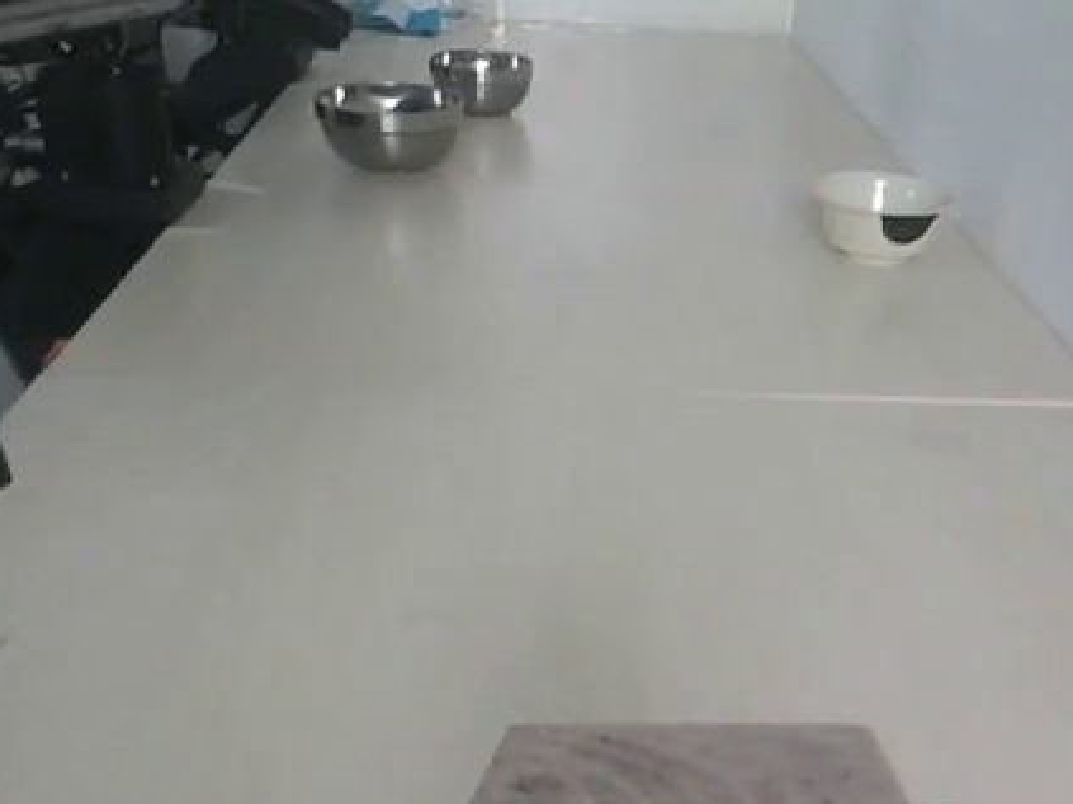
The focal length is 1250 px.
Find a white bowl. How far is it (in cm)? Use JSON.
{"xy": [884, 216], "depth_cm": 105.8}
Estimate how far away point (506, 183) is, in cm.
122.3
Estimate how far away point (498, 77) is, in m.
1.458
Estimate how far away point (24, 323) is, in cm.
122.4
